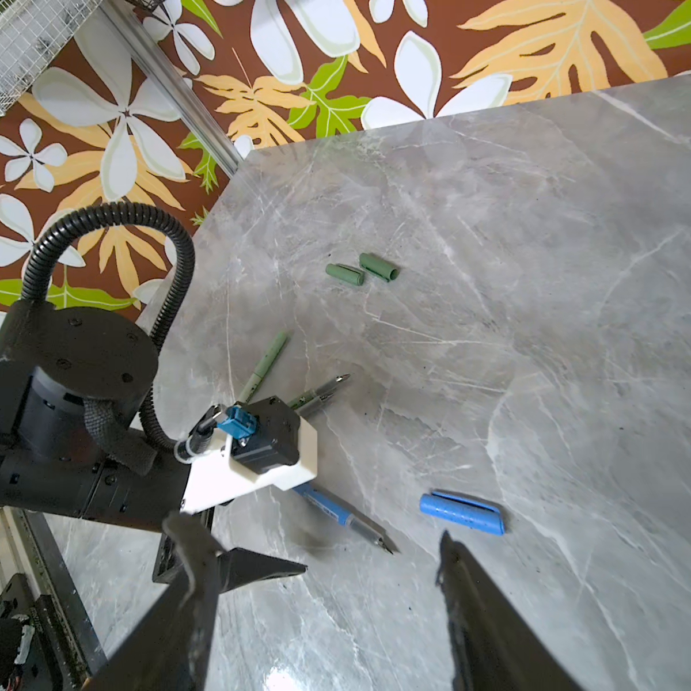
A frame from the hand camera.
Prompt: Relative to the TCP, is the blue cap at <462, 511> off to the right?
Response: Yes.

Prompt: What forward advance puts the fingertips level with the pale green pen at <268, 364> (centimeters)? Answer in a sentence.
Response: Ignoring sideways offset, the pale green pen at <268, 364> is ahead of the fingertips along the gripper's pointing direction by 33.9 centimeters.

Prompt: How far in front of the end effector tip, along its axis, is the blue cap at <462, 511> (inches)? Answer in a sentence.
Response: The forward offset of the blue cap at <462, 511> from the gripper's fingertips along the gripper's pointing direction is 5.2 inches.

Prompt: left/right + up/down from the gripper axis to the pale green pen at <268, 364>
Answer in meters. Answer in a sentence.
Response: The alignment correction needed for the pale green pen at <268, 364> in the gripper's own frame is 0.063 meters to the left and 0.141 meters down.

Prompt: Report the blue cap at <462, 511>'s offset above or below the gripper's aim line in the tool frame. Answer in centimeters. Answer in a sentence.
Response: The up/down move of the end effector in its own frame that lines it up with the blue cap at <462, 511> is 13.5 centimeters down.

